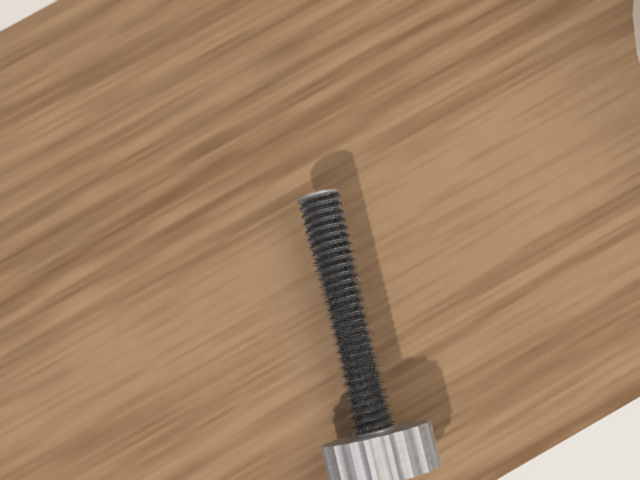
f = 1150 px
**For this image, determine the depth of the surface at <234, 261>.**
416 millimetres.

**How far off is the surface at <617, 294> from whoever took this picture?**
415 millimetres.

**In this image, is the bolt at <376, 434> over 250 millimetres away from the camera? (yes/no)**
Yes.

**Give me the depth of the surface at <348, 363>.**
390 millimetres.

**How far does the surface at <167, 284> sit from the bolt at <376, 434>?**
94 millimetres.

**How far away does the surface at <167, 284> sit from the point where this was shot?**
415 millimetres.

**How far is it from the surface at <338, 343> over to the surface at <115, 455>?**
91 millimetres.

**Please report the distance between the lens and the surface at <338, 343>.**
388 millimetres.

